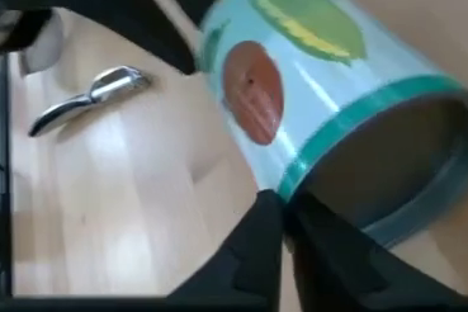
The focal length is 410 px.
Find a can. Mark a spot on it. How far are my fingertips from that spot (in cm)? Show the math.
Where the fingertips would meet: pixel (293, 207), depth ≈ 10.9 cm
Can: pixel (325, 104), depth ≈ 9.8 cm
Forward = object depth − fingertip depth = 9.8 − 10.9 = -1.1 cm
Right of the fingertips ≈ 0.6 cm
Down from the fingertips ≈ -2.6 cm
Straight-line distance = √(forward² + right² + down²) = √((-1.1)² + 0.6² + (-2.6)²) = 2.9 cm
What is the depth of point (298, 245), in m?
0.09
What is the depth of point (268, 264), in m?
0.06
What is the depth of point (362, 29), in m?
0.11
